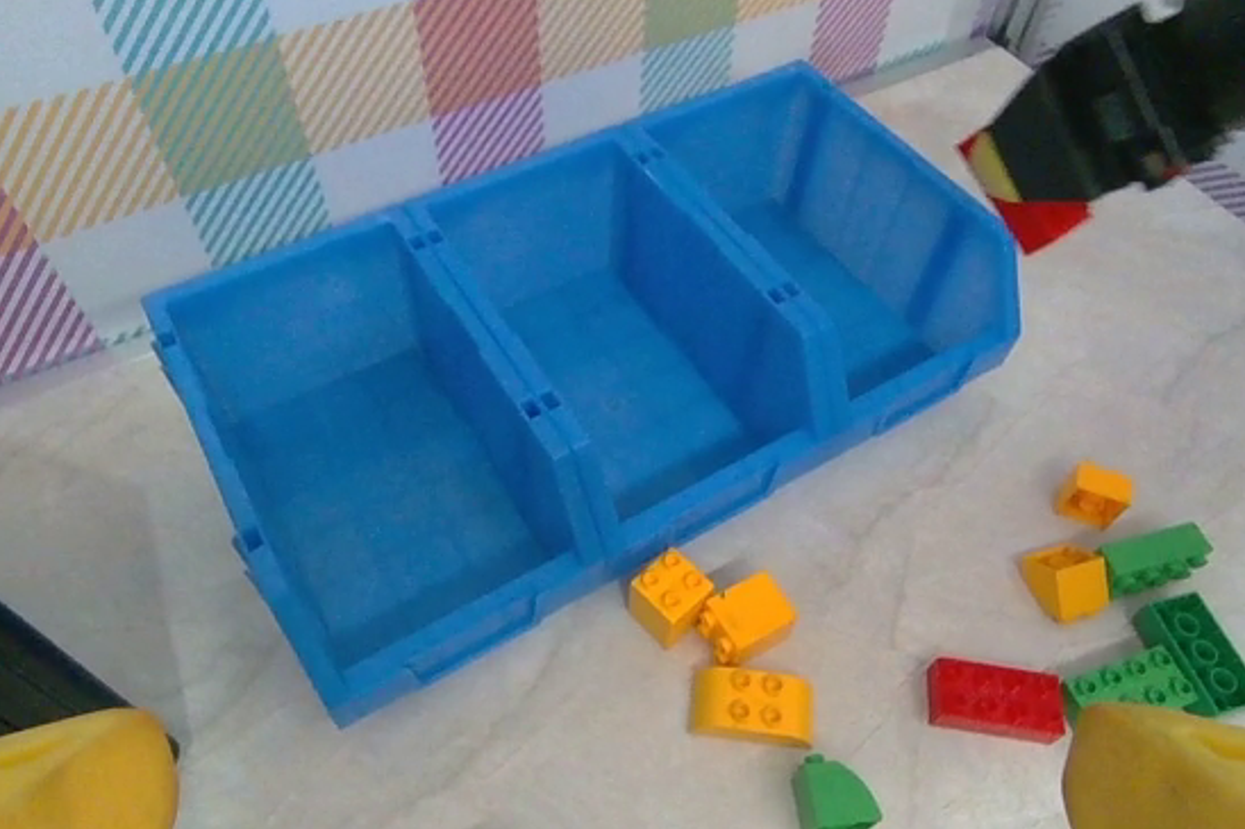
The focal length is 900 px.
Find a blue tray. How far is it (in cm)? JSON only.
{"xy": [494, 391], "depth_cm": 47.3}
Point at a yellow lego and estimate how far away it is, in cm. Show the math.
Pixel: (750, 618)
Opposite edges: (710, 640), (785, 597)
Span in the image = √((785 - 710)² + (640 - 597)²) = 86 px
Physical span ≈ 4.6 cm
Depth = focal length · physical span / span in the image = 900 · 4.6 / 86 = 48.1 cm
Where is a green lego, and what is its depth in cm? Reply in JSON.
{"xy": [1180, 625], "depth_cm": 48.9}
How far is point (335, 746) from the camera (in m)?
0.453
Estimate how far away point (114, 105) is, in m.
0.511
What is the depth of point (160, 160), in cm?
54.9
